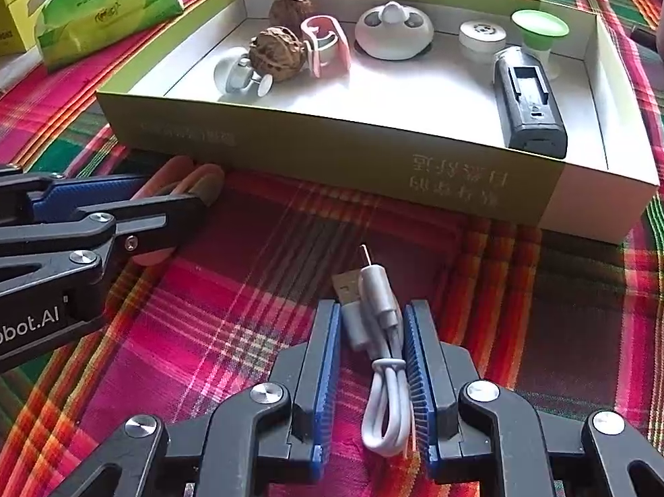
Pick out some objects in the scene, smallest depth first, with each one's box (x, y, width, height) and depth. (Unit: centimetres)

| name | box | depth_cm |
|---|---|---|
| black plastic device | [494, 46, 74, 113] | 15.8 |
| green suction cup | [511, 9, 59, 43] | 19.0 |
| pink plastic clip | [301, 15, 50, 63] | 21.7 |

